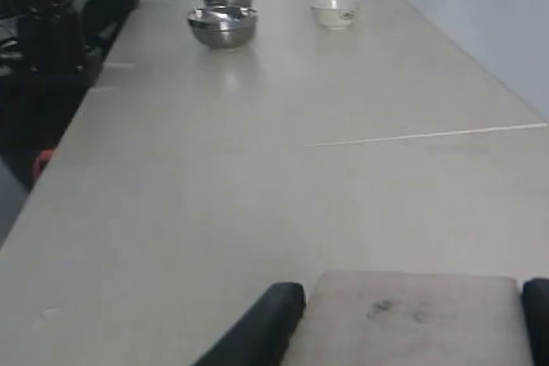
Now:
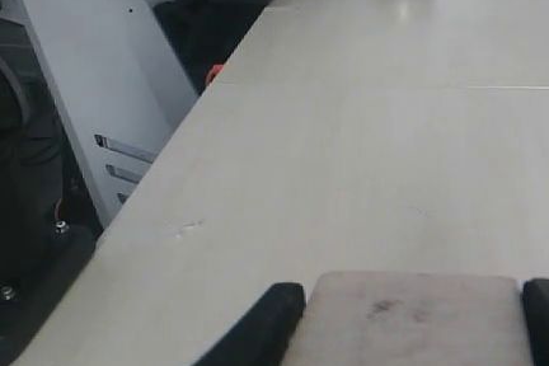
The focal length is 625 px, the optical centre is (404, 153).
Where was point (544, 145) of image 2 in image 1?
[371, 188]
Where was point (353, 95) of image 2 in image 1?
[194, 165]
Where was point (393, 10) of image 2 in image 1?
[221, 82]
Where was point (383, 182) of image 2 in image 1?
[234, 239]
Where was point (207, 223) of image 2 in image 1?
[66, 302]
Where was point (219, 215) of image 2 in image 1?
[76, 293]
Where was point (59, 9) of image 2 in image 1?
out of view
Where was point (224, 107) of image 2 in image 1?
[62, 192]
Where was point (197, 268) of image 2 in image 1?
[64, 345]
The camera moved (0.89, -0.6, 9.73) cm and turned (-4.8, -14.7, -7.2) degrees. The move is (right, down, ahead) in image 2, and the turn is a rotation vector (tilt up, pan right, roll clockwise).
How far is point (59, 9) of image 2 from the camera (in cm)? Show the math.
In image 1: out of view, so can't triangulate
Estimated depth ≈ 117.1 cm
